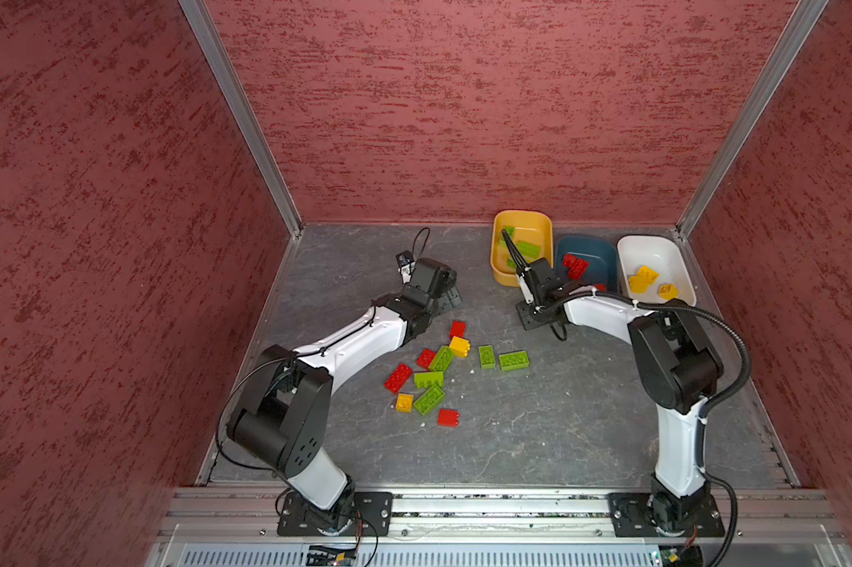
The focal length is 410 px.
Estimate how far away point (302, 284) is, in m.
1.106
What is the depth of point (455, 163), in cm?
109.0
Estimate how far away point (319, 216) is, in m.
1.259
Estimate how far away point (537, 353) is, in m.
0.971
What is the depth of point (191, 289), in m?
0.816
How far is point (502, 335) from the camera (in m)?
1.003
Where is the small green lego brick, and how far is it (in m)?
(487, 355), 0.947 m
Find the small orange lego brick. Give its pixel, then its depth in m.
(404, 403), 0.883 m
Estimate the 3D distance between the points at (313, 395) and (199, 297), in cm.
55.8
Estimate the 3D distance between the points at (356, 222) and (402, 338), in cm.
72.5
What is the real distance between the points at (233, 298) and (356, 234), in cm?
37.9
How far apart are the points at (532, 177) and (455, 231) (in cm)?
27.8
